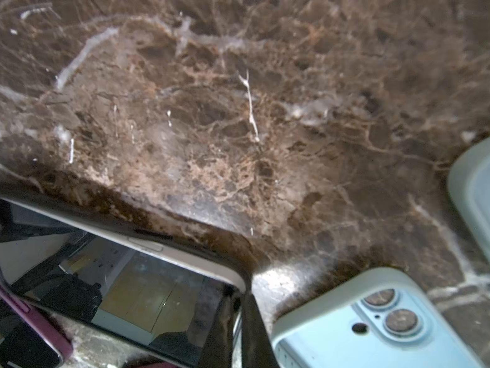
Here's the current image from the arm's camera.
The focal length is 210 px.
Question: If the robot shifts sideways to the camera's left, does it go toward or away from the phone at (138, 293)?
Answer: toward

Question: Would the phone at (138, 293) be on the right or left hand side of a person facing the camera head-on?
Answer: right

